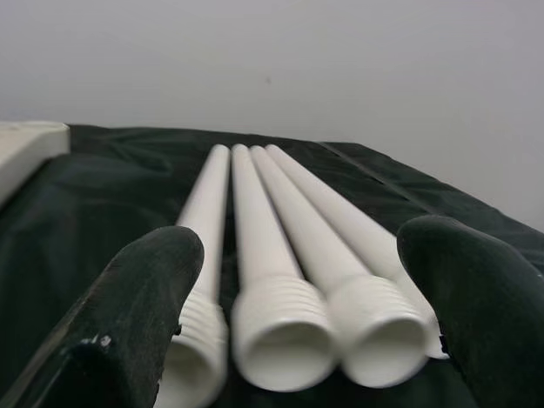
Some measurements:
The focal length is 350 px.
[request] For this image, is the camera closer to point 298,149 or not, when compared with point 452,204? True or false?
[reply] False
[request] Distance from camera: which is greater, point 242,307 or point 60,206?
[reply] Point 60,206
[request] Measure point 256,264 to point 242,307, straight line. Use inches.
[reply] 1.4 inches
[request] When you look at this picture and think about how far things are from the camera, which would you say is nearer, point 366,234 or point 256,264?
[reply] Point 256,264
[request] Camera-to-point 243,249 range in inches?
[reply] 9.1 inches
